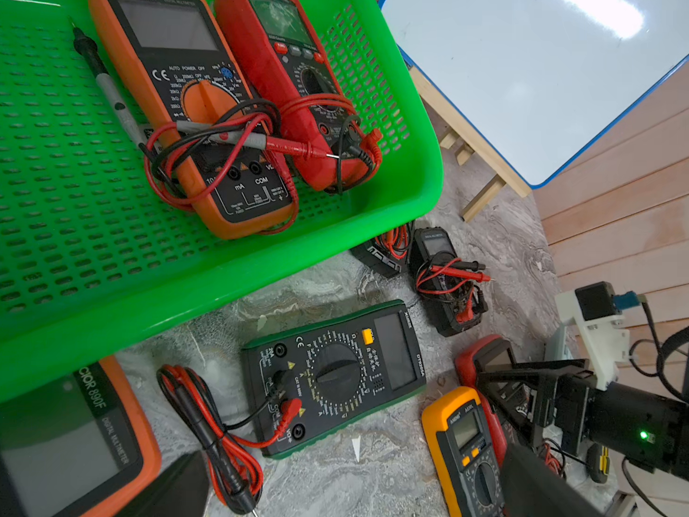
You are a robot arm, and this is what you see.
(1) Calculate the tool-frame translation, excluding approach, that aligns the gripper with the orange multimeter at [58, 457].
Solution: Left: 13.0 centimetres, down: 3.8 centimetres
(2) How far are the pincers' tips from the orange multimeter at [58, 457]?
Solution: Roughly 13.8 centimetres
